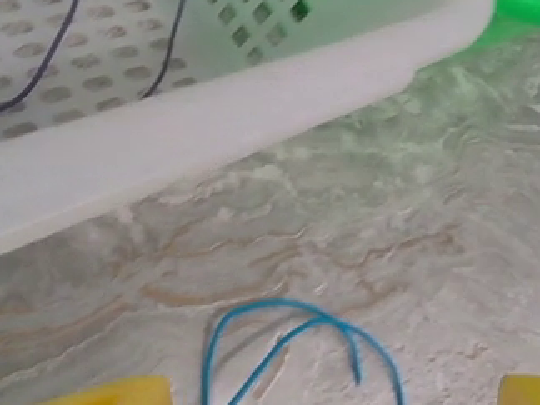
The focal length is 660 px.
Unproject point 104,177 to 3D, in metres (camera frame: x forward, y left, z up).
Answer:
(0.108, 0.027, 0.004)

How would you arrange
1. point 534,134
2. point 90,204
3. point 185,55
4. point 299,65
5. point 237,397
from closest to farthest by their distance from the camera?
point 90,204 → point 299,65 → point 237,397 → point 185,55 → point 534,134

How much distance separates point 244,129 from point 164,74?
12.9cm

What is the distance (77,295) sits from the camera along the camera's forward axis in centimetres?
20.6

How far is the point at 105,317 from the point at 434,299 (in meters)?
0.129

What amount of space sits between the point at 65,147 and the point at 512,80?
0.303m

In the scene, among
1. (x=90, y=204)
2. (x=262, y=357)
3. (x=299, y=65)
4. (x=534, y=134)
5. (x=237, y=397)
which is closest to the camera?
(x=90, y=204)

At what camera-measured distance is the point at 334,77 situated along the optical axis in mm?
140

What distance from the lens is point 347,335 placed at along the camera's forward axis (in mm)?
233

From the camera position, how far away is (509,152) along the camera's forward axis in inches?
12.74

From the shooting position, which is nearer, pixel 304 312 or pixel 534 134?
pixel 304 312

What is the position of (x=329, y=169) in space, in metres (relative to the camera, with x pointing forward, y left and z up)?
(0.269, -0.025, 0.014)

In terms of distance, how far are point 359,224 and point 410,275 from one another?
0.030 meters

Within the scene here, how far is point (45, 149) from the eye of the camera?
0.106m

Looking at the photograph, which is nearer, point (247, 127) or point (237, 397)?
point (247, 127)

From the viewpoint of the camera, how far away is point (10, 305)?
197 mm

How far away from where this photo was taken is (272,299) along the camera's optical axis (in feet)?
0.764

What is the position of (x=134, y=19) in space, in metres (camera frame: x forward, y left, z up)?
(0.251, 0.052, 0.070)

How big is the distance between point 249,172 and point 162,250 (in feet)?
0.158

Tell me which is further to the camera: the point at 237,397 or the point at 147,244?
the point at 147,244

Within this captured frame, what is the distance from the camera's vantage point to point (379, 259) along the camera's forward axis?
10.23 inches

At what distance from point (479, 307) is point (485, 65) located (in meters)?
0.145

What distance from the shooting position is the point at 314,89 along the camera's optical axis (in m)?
0.136
